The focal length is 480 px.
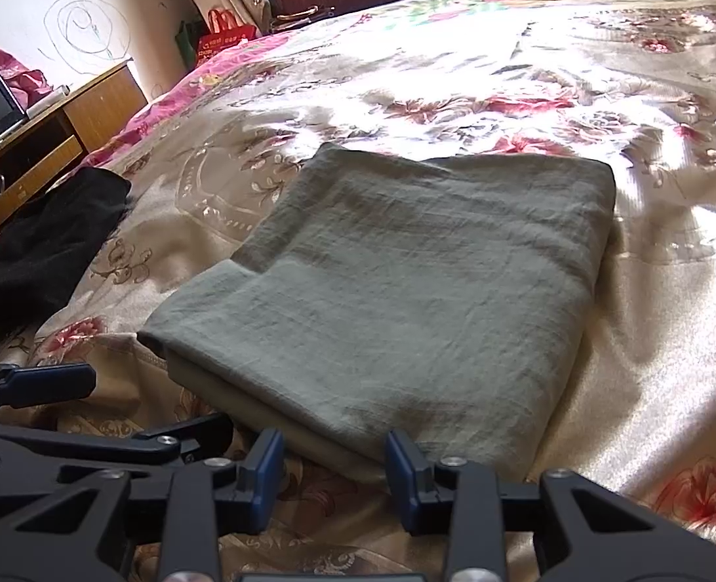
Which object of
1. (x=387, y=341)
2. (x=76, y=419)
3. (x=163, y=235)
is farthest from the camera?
(x=163, y=235)

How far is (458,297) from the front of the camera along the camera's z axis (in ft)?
0.711

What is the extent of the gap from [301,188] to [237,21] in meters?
2.347

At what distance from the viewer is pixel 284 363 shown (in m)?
0.204

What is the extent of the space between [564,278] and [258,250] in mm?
169

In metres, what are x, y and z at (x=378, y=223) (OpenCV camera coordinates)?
(0.012, -0.039, 0.282)

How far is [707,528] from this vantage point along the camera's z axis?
0.417 feet

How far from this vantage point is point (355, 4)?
6.694ft

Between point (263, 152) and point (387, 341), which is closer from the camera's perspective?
point (387, 341)

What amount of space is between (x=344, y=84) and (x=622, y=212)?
1.660ft

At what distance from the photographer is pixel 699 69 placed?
0.448m

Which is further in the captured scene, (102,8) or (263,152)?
(102,8)

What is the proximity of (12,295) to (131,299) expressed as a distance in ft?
0.610

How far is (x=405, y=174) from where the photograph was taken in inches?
12.05

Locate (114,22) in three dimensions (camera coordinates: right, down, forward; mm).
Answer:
(-1184, -1372, 1963)

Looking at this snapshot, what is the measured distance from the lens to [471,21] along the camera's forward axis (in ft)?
2.599

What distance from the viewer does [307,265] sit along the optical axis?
0.268 metres

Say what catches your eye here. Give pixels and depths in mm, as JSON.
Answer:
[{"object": "wooden cabinet", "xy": [30, 174], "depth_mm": 1189}]
